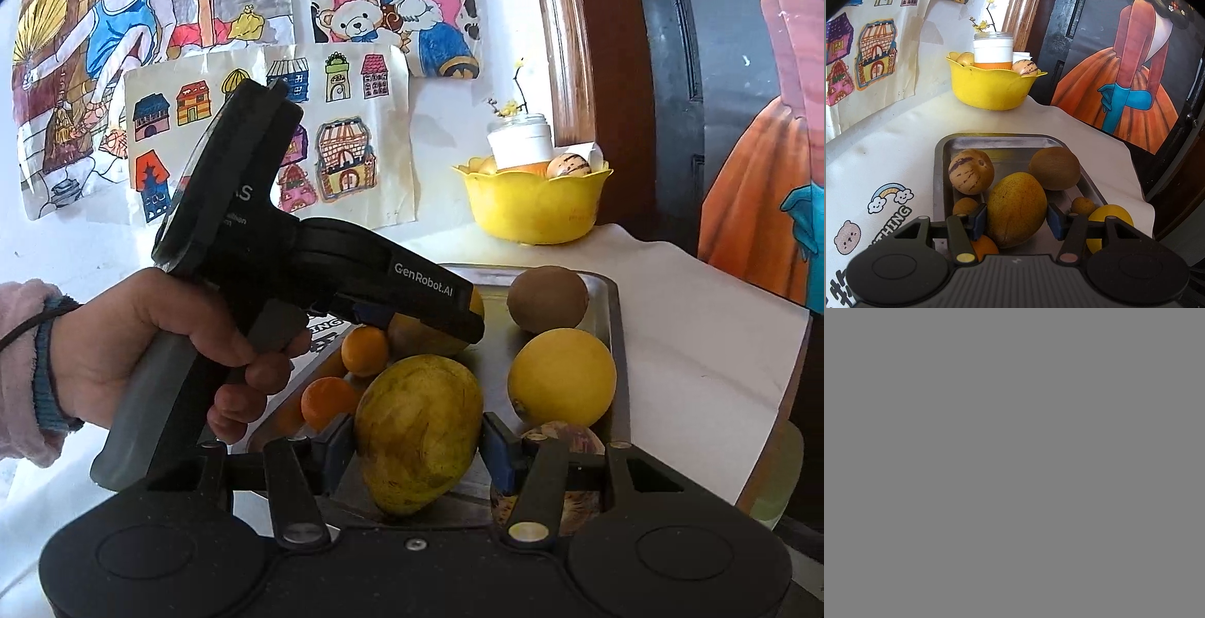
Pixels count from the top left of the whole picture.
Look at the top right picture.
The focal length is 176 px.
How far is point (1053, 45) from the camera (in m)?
0.531
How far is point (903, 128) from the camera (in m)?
0.245
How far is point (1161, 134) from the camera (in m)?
0.617
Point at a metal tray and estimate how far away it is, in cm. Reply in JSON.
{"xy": [938, 180], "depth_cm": 17.5}
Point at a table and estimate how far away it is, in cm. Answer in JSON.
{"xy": [897, 142], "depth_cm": 21.8}
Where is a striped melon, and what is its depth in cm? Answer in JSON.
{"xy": [971, 171], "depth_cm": 16.3}
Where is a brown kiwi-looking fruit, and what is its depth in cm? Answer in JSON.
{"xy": [1054, 168], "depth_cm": 20.1}
